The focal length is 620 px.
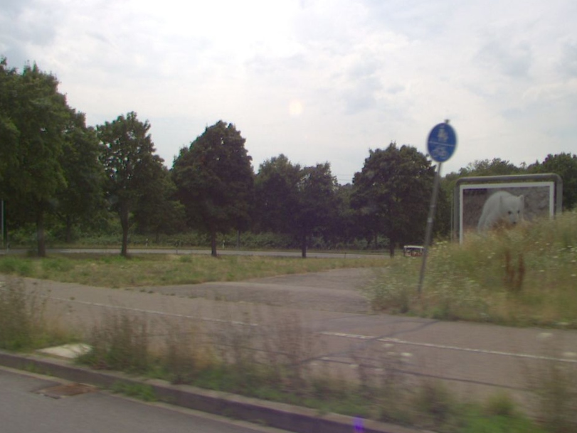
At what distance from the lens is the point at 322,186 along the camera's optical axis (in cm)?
6663

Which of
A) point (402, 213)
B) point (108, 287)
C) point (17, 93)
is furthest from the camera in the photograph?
point (402, 213)

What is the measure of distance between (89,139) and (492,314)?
1750 inches

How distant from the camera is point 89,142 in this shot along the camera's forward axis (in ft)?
159

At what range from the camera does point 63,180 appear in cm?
3963

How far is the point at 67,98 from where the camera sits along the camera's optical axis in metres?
50.4

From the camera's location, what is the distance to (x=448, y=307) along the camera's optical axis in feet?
28.3

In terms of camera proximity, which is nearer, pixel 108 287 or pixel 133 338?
pixel 133 338

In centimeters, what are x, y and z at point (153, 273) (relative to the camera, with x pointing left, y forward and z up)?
(363, 1690, -149)

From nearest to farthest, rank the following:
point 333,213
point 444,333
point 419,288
point 444,333
point 419,288
point 333,213

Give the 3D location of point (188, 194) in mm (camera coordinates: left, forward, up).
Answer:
(10027, 62917, 2099)

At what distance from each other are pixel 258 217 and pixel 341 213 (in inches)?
356

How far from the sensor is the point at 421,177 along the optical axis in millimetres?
70176

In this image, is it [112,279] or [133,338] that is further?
[112,279]

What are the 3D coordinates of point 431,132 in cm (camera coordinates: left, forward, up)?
(-218, 929, 122)

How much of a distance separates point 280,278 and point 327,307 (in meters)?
5.66

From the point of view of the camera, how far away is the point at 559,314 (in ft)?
27.1

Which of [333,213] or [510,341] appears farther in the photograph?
[333,213]

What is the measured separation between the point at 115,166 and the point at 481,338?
174 feet

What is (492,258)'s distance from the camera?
14.7 meters

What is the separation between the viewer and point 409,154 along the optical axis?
7191 cm

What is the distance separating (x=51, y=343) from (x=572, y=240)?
11.6 metres

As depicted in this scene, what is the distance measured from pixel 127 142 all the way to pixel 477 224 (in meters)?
31.4
